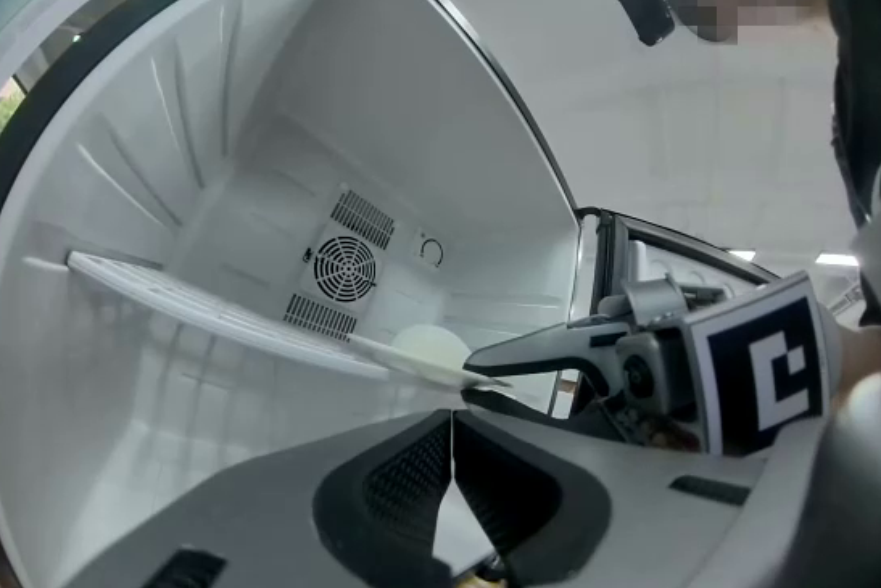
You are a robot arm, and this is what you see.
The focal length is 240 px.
Check whether the width of the fan grille @ (345, 265) is under 5 cm. Reply YES or NO.

NO

the depth at the fan grille @ (345, 265)?

28.6 cm

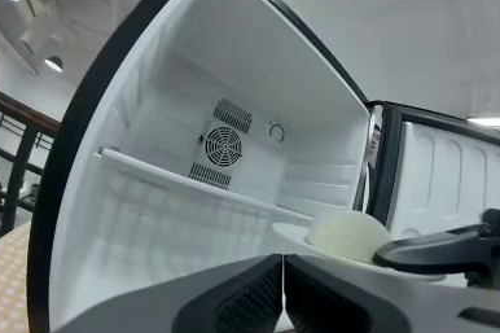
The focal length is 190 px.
the depth at the fan grille @ (223, 144)?

39.4 cm

